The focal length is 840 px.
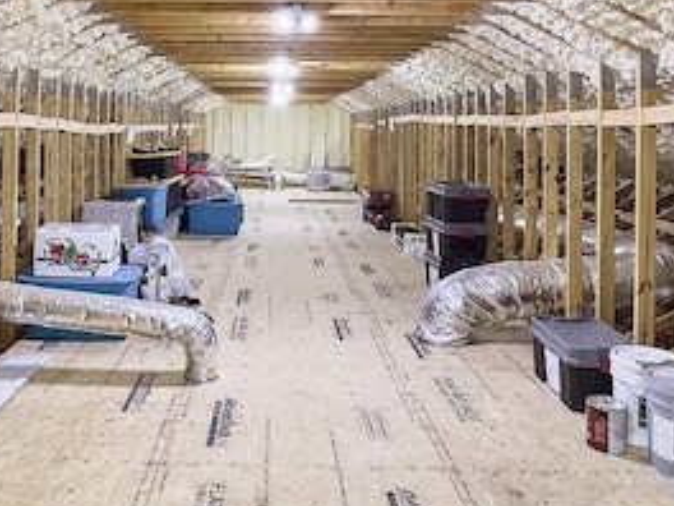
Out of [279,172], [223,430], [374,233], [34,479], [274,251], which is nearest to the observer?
[34,479]

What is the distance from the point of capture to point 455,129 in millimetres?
8386

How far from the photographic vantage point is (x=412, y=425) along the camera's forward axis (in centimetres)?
372

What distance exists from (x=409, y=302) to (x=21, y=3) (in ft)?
11.2

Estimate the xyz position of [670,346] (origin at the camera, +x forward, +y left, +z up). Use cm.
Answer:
(508, -186, -49)

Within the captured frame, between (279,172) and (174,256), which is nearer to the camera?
(174,256)

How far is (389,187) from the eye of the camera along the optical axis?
12263mm

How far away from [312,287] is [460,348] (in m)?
1.91

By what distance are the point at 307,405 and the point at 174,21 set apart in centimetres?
314

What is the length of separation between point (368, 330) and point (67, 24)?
8.72 ft

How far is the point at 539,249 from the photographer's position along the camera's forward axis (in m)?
6.26

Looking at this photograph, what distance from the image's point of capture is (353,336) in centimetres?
518

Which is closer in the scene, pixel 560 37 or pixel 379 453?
pixel 379 453

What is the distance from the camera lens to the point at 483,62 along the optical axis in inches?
265

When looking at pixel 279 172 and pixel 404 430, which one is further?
pixel 279 172

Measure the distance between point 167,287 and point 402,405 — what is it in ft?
7.08

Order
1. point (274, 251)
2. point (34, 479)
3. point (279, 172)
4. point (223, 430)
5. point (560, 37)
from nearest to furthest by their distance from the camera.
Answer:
point (34, 479) → point (223, 430) → point (560, 37) → point (274, 251) → point (279, 172)

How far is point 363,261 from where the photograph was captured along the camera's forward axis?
7924mm

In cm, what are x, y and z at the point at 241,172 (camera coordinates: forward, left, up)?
(1675, 195, 165)

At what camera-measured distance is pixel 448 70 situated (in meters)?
7.88

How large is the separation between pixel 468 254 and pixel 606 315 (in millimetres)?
1552

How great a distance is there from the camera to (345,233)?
389 inches

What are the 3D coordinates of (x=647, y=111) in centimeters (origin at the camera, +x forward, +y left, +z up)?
(411, -147, 69)
